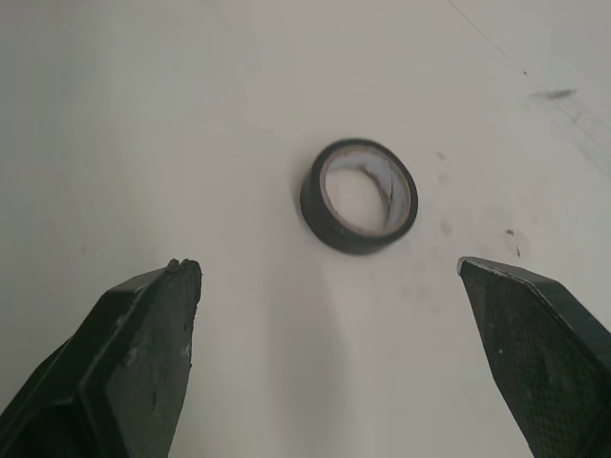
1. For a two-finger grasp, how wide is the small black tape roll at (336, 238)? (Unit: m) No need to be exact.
About 0.05 metres across.
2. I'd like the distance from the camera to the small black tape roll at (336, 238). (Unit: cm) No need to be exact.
The depth is 15 centimetres.
